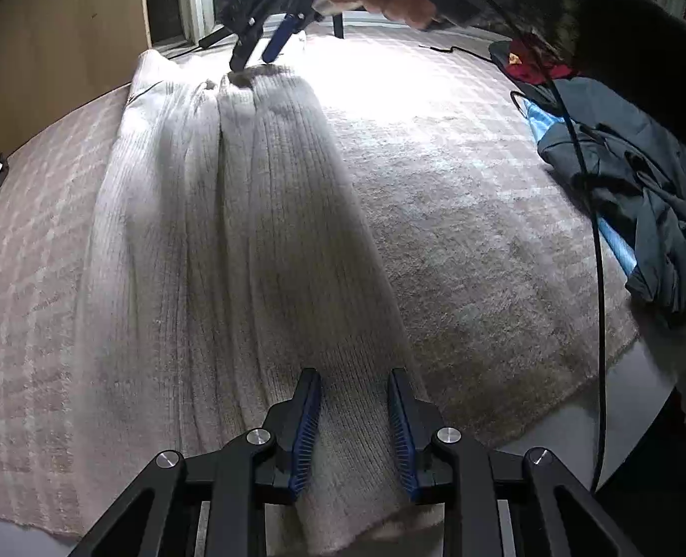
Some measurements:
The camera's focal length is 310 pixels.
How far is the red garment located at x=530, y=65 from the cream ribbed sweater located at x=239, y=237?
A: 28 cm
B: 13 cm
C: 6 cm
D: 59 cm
D
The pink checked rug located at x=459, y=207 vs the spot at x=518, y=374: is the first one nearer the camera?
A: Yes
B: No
B
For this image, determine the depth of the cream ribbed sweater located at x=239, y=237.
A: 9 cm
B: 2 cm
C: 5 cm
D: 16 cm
D
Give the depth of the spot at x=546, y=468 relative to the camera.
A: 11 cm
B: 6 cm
B
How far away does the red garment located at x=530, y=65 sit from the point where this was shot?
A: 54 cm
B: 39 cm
B
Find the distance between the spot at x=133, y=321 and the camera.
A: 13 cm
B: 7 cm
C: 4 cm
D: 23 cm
A
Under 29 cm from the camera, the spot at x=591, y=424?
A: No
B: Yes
B
